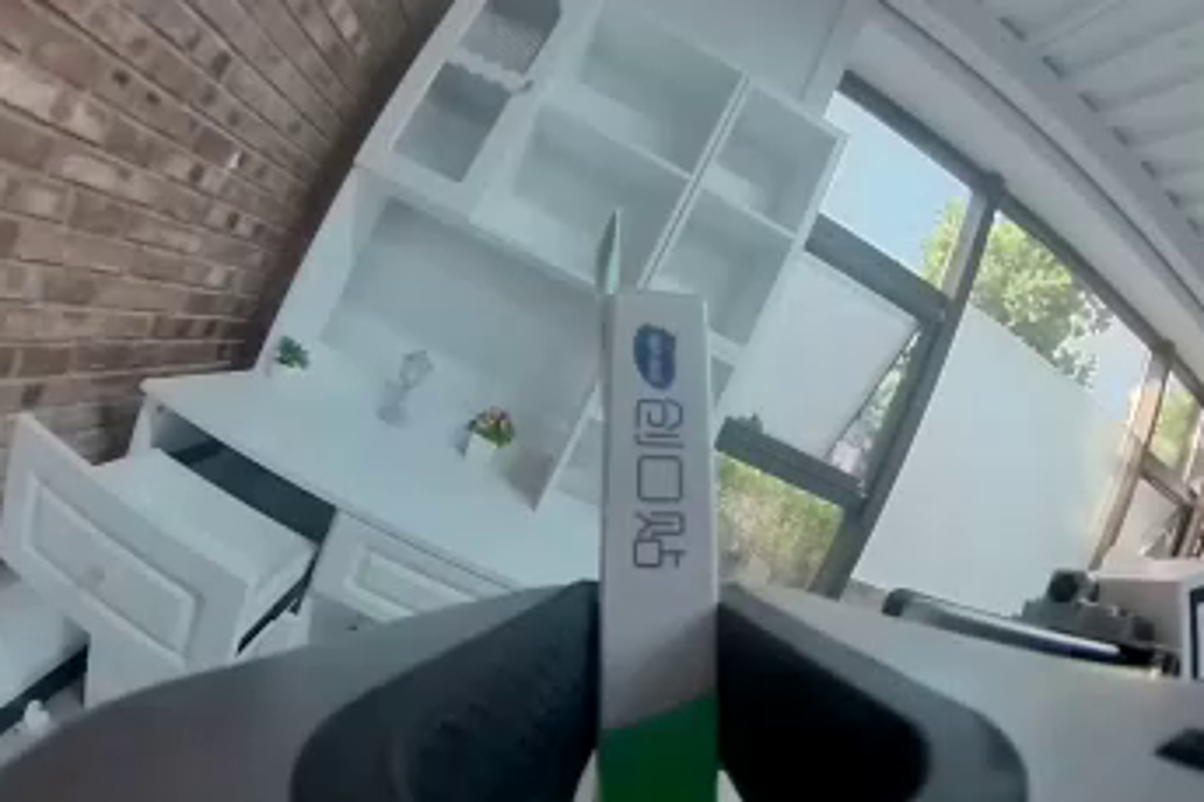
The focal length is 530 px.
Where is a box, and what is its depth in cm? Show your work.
Position in the image: (656, 562)
Endpoints: (600, 570), (715, 570)
Size in pixels = 715 - 600 = 115 px
True size ≈ 2.2 cm
Depth = focal length * true size / size in pixels = 530 * 2.2 / 115 = 10.1 cm
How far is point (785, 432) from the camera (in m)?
1.94
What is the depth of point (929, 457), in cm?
203.7
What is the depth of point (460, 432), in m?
1.31
